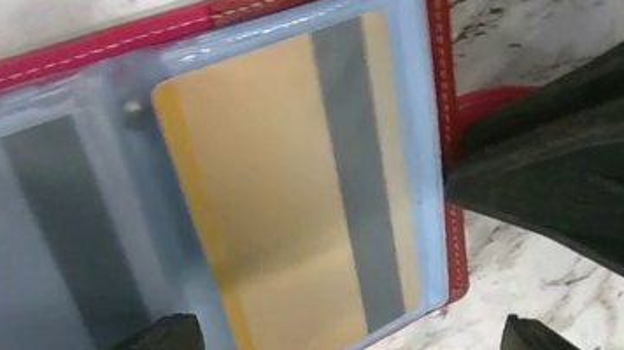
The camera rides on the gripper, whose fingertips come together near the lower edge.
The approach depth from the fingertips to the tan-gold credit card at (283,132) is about 3.4cm.
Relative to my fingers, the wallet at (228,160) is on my left.
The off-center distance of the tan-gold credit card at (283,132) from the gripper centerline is 1.5cm left.
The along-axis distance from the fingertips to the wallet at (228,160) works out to 2.6cm.
